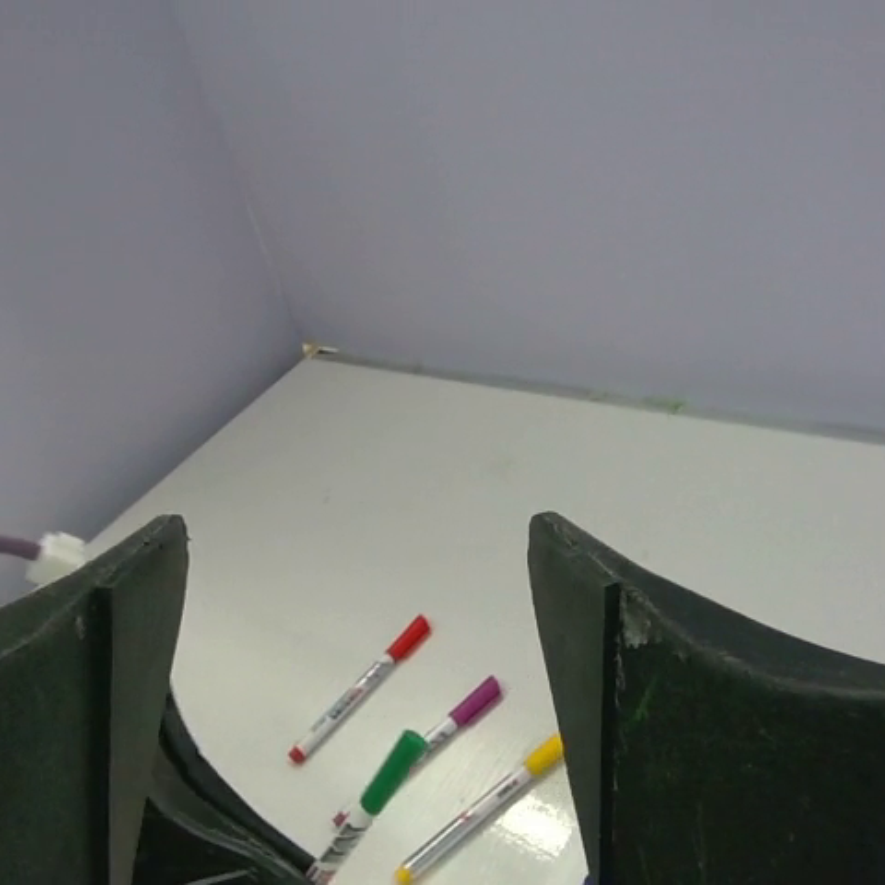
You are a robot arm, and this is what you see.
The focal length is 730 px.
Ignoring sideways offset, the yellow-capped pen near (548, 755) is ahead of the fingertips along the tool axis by 5.2 cm.
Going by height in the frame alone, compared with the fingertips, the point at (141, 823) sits lower.
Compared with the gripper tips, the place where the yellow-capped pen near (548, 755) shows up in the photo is lower.
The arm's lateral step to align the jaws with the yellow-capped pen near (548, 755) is 11.6 cm to the right.
